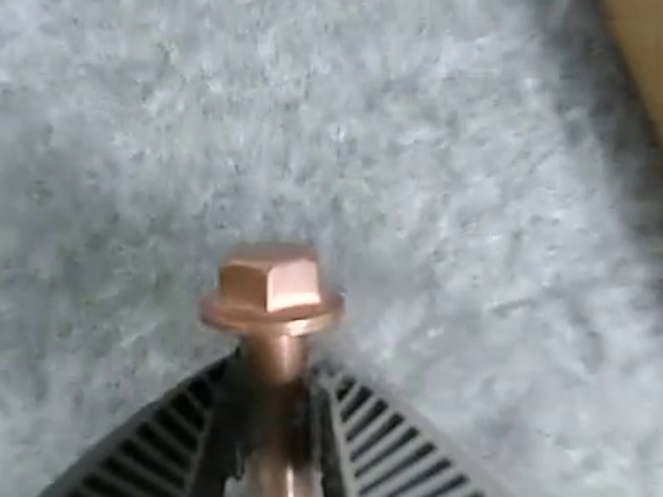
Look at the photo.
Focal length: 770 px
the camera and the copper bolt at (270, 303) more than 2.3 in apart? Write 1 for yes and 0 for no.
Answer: 1
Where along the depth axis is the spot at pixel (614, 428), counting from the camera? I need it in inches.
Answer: around 7.2 in
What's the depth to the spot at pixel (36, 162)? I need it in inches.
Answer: around 6.5 in
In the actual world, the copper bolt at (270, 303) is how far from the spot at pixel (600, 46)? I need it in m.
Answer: around 0.108 m
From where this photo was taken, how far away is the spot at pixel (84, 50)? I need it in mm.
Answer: around 166 mm
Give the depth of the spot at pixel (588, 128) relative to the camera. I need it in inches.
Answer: around 7.0 in
